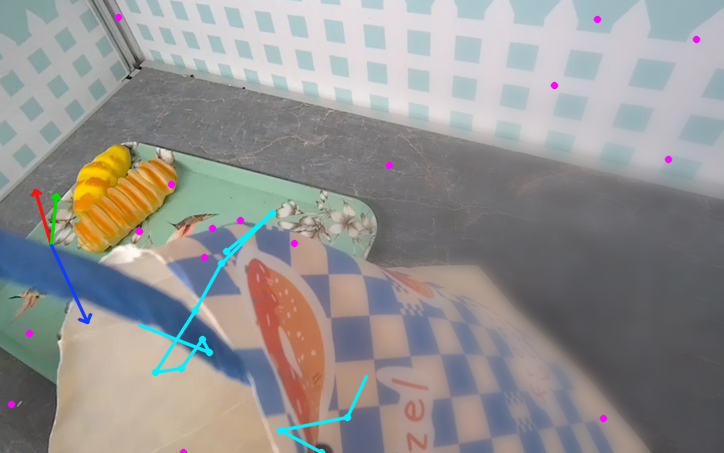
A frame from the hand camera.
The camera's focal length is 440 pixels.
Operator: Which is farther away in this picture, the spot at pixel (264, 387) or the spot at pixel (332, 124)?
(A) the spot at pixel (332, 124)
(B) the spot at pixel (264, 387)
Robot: A
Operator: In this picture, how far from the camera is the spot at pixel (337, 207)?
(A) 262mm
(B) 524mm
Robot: B
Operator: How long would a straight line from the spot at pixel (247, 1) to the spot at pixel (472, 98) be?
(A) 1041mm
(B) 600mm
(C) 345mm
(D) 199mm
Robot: C
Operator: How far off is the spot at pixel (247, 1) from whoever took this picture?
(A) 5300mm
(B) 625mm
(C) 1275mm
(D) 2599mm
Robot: B
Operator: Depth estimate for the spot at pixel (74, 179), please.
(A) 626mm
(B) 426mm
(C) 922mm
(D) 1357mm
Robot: A
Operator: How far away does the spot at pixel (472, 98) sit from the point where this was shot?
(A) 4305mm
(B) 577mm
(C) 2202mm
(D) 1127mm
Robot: B
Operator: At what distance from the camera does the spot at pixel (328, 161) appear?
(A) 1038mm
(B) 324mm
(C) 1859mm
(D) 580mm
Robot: D
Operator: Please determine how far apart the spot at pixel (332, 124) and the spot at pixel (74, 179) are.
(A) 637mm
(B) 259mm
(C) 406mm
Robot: C
